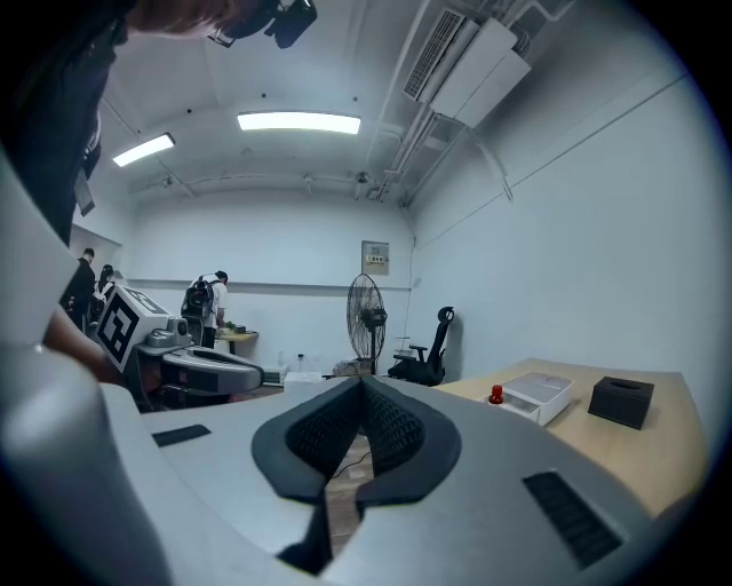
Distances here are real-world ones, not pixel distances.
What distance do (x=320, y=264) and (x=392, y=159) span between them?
75.34 inches

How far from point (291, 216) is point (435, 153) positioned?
2378mm

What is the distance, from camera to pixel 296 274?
246.3 cm

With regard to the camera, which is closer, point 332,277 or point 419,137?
point 419,137

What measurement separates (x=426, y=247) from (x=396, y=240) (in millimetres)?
541

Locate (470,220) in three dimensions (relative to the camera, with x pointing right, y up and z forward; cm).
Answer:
(114.4, 75.4, 164.7)

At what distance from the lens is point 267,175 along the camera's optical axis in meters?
2.07

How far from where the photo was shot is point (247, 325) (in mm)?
2273

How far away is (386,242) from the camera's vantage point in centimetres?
280.5

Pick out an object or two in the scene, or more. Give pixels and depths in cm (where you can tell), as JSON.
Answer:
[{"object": "bottle", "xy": [498, 395], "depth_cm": 38.6}, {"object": "box", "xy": [538, 395]}]

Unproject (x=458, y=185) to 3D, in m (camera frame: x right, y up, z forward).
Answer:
(1.126, 1.264, 1.782)

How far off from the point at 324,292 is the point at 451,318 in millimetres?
1781

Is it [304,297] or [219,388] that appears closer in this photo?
[219,388]

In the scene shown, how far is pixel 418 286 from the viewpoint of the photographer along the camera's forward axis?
8.908ft

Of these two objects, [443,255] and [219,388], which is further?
[443,255]

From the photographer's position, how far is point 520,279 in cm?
111.1

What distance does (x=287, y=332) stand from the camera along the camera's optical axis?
2400 millimetres

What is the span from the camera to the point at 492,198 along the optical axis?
1.33 m
